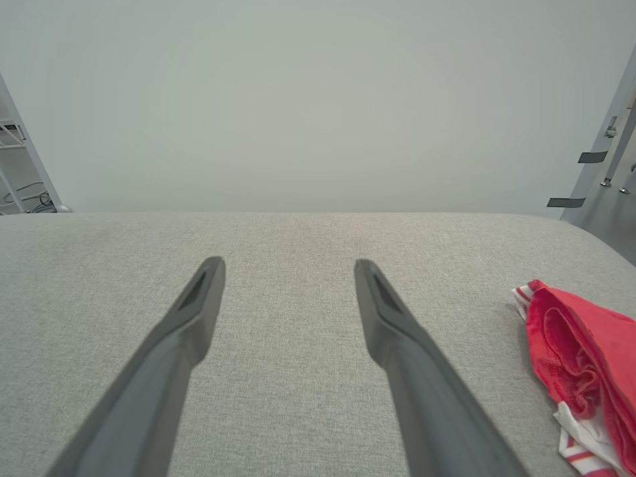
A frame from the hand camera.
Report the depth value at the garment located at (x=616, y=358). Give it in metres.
~0.235 m
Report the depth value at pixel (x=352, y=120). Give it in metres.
~0.619 m
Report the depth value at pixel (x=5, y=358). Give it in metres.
~0.262 m
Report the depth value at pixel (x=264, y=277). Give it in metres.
~0.357 m
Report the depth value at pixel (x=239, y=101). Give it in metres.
~0.609 m
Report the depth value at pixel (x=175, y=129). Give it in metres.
~0.649 m
